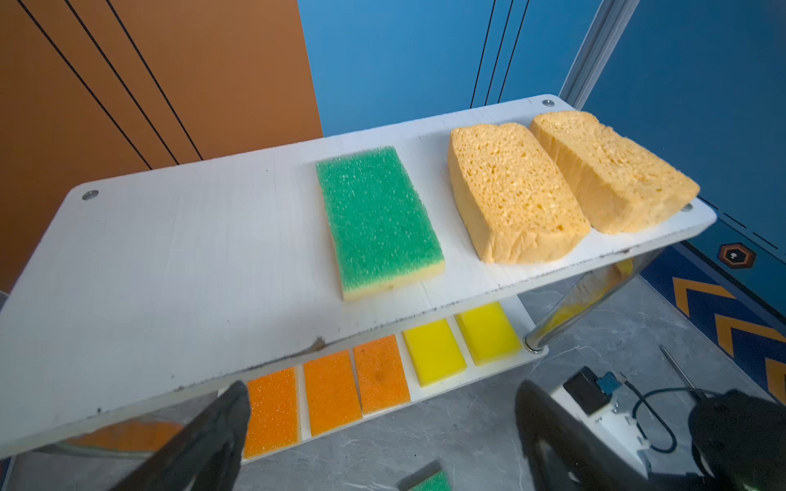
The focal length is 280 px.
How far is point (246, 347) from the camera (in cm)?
15.9
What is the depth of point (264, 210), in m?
0.224
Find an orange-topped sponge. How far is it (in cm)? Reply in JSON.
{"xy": [331, 393], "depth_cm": 38.5}
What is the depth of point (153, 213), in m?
0.225
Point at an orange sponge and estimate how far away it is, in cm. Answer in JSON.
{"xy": [274, 428], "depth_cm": 36.1}
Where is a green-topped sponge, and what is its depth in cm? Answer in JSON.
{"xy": [389, 253], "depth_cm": 17.3}
